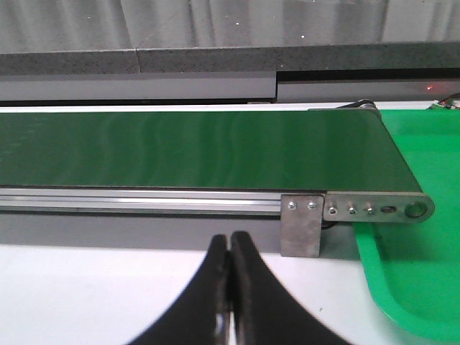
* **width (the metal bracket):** 3.4 centimeters
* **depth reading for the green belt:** 35.2 centimeters
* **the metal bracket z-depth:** 29.6 centimeters
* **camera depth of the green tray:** 29.6 centimeters
